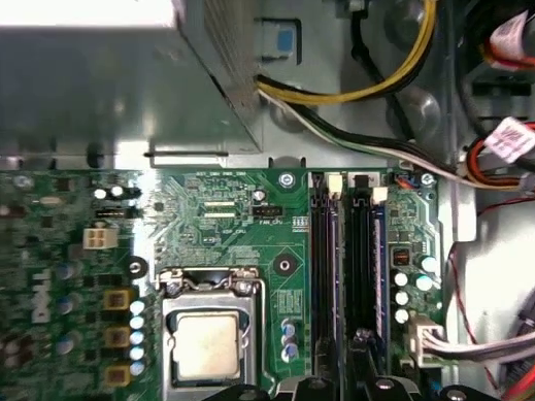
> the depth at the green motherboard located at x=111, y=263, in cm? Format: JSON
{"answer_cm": 20.5}
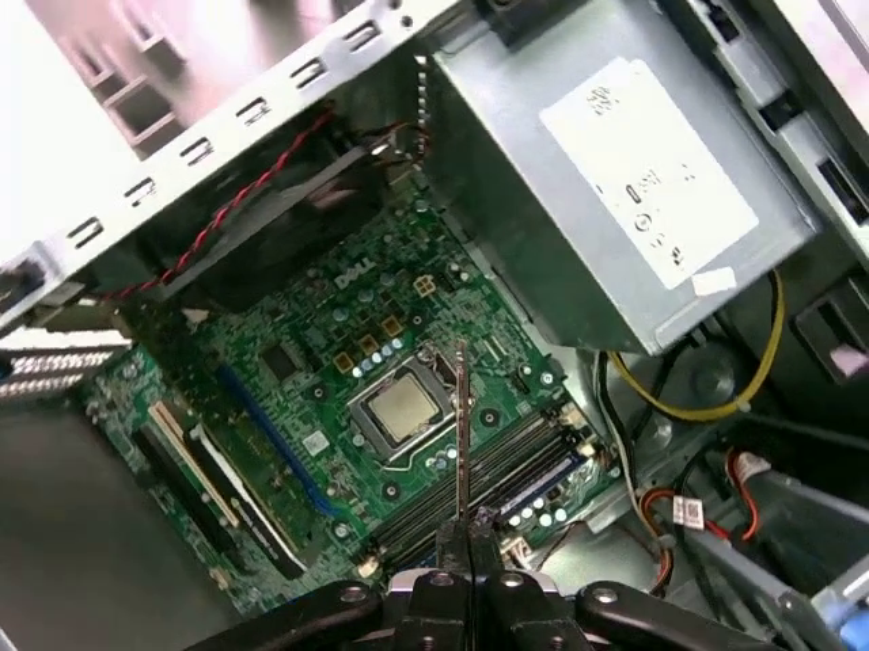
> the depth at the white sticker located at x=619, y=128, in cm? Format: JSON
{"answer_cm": 19.3}
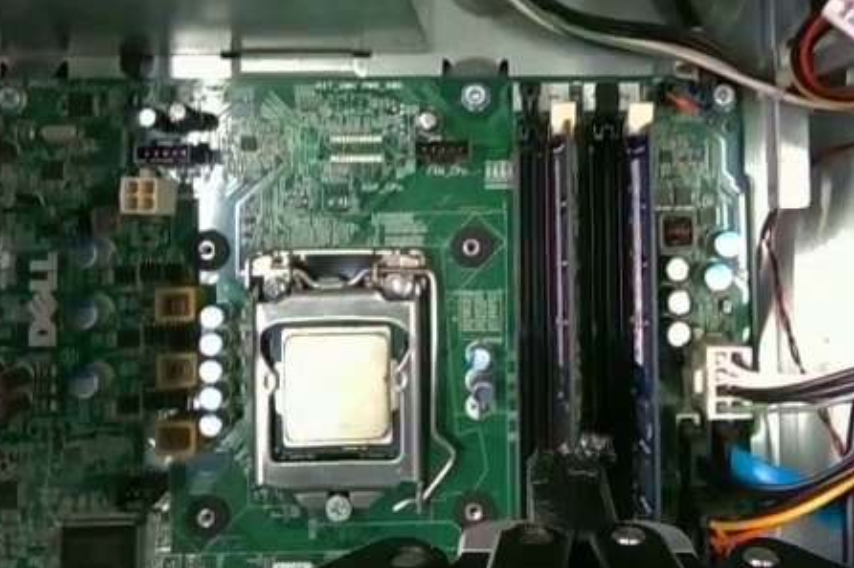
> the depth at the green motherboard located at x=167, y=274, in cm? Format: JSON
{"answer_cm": 21.5}
